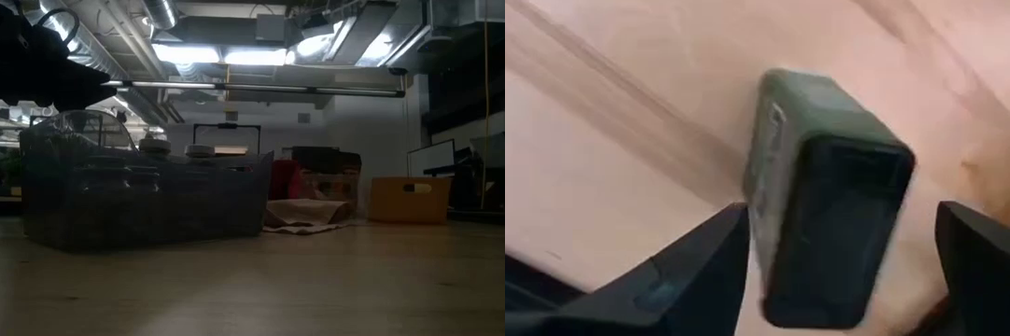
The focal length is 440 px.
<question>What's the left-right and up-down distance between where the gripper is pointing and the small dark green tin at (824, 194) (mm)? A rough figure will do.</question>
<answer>6 mm to the left and 2 mm up</answer>
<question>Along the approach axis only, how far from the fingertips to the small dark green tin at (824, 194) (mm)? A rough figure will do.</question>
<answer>~13 mm</answer>
